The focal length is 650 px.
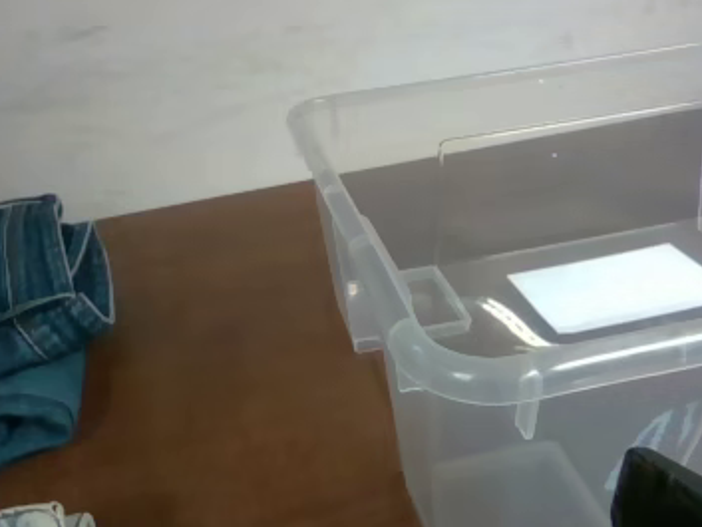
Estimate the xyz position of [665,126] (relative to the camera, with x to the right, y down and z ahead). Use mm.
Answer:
(214, -94, 455)

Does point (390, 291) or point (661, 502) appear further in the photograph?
point (390, 291)

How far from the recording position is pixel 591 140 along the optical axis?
44.7cm

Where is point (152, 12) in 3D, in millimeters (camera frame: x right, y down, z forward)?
(-167, -210, 527)

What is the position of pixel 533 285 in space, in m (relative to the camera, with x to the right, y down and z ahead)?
(0.122, 0.015, 0.442)

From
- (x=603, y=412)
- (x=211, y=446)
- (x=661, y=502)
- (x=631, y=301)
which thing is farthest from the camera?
(x=631, y=301)

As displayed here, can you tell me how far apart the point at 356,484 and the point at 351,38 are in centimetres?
41.3

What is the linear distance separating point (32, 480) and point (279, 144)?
0.38 meters

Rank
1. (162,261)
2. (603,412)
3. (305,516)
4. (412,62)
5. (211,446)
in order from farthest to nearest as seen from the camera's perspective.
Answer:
(412,62) > (162,261) > (211,446) > (305,516) > (603,412)

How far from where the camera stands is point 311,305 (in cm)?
45.0

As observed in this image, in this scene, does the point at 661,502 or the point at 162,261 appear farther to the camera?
the point at 162,261

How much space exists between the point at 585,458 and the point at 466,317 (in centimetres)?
20.9

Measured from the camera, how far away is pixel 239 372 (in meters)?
0.39

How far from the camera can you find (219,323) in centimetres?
43.7

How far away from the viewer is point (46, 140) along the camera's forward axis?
54.9 centimetres

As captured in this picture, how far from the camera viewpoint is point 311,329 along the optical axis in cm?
42.6

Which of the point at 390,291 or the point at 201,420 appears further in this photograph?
the point at 201,420

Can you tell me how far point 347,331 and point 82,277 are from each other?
0.18 metres

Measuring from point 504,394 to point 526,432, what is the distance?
17 millimetres

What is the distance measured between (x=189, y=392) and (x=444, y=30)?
0.42 metres

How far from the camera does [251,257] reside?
51.4 centimetres

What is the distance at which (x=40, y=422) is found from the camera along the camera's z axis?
331 mm

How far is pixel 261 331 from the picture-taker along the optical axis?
427mm
